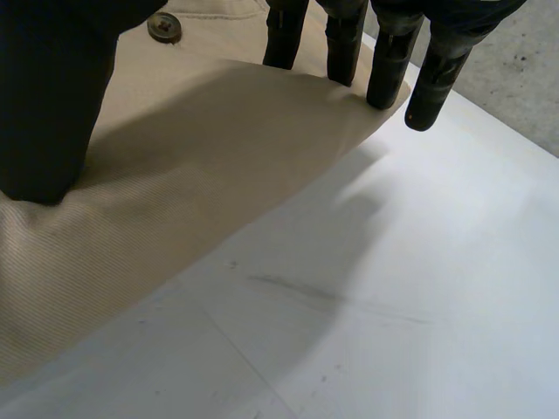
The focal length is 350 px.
**The spot at (456, 260) closer than 0.08m to the lens?**
No

**Tell me how far into the scene the spot at (371, 250) sits, measured from the camera.**
Close to 0.171m.

**Say how far the spot at (127, 158) is from the spot at (371, 250).**
Just about 0.120m.

**Which object lies further away from the lens, the spot at (127, 158) or the spot at (374, 263)?**
Probably the spot at (374, 263).

**Compute the depth of the spot at (541, 83) in camera coordinates.**
I'd estimate 0.459m.

